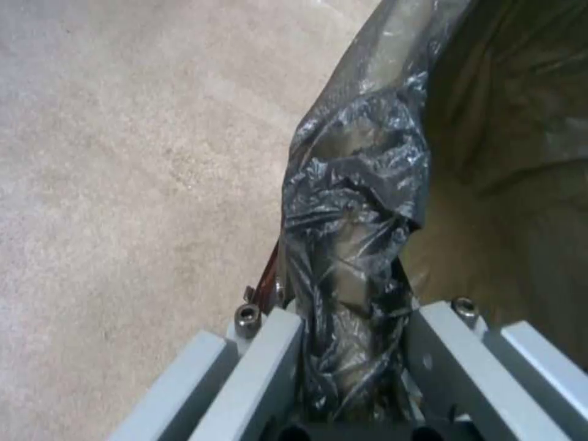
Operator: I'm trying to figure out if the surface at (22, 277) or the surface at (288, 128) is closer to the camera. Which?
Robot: The surface at (22, 277).
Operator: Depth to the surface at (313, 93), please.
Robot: 66.6cm.
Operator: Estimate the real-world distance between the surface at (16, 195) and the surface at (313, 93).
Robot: 52.8cm.
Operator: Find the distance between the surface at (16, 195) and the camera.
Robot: 38.9cm.
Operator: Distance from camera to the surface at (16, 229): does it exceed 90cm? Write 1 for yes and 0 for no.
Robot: 0
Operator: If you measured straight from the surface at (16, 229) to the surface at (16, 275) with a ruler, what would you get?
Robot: 4.8cm.
